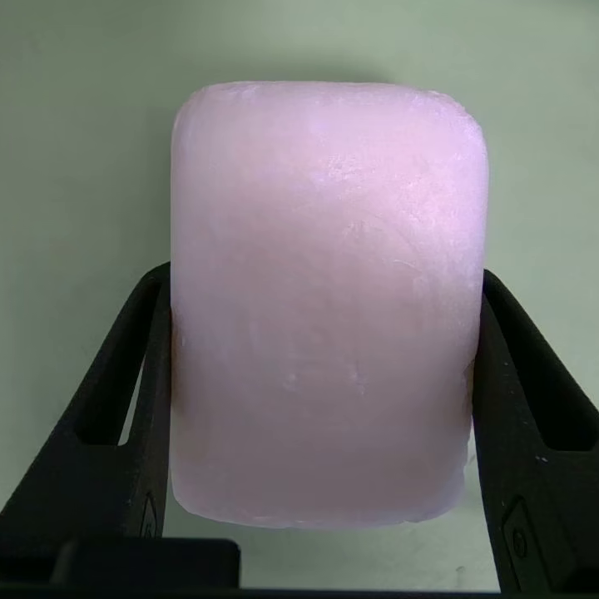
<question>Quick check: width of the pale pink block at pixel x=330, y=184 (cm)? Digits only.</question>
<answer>6</answer>
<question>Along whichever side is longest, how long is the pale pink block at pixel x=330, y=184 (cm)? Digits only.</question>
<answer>9</answer>
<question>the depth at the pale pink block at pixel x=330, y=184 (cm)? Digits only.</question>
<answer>11</answer>
